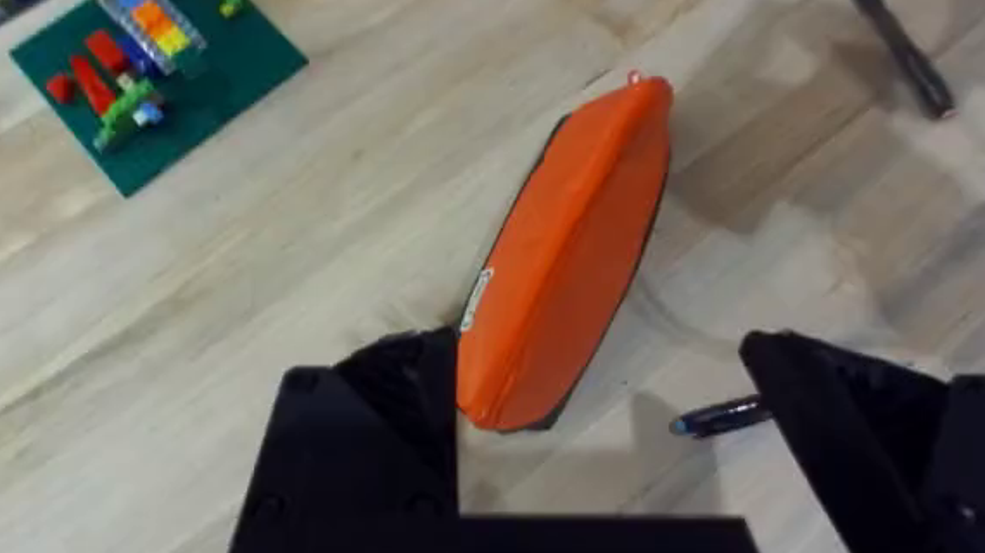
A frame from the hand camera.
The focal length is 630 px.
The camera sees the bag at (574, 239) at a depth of 31.3 centimeters.
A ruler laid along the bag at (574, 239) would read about 21.3 centimeters.
